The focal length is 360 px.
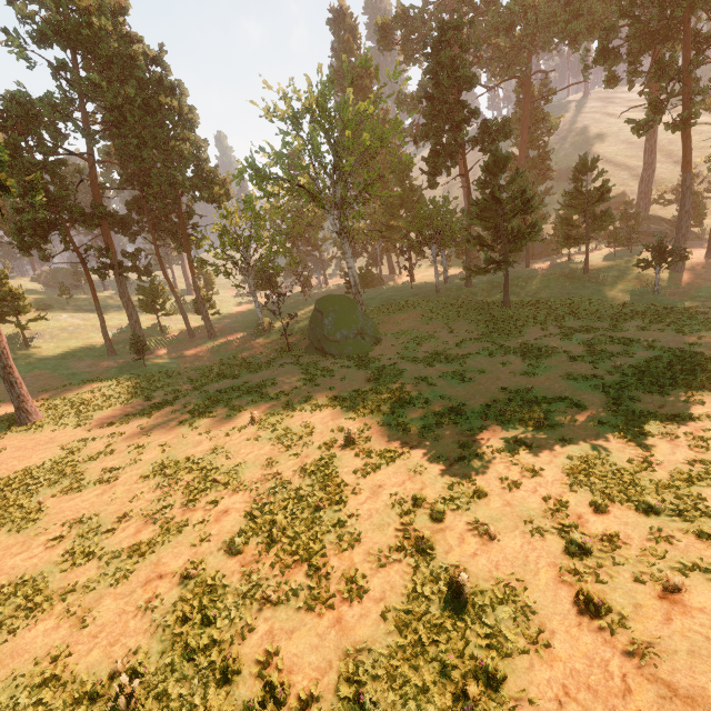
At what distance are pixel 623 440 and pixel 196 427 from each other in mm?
21622

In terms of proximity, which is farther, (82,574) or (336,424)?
(336,424)

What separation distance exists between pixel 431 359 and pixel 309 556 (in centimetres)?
1954

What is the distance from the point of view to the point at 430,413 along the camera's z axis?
19172 mm

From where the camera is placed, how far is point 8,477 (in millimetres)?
18906

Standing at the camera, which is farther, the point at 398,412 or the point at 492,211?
the point at 492,211

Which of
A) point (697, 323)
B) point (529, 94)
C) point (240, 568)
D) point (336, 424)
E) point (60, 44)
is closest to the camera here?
point (240, 568)

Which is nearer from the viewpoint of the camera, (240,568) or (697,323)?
(240,568)

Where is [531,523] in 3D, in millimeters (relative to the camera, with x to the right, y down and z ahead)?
(5576, 5330, 11258)

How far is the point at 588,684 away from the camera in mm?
6984

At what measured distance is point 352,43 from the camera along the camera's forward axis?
55625mm

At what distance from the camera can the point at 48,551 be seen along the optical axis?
42.5ft

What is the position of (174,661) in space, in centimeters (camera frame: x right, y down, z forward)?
(-441, 747, 868)

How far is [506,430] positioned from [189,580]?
1414 centimetres

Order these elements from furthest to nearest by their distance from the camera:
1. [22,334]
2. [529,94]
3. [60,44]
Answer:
[529,94] → [22,334] → [60,44]

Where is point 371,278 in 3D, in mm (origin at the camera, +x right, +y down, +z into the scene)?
(2410, -11552, 53188)

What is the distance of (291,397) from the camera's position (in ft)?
77.7

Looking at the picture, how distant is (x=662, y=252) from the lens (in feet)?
101

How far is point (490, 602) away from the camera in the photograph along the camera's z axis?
9.01m

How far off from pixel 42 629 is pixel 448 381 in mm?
20932

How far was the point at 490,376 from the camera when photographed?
2338 cm

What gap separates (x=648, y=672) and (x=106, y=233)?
47.5m

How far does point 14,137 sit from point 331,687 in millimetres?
47235
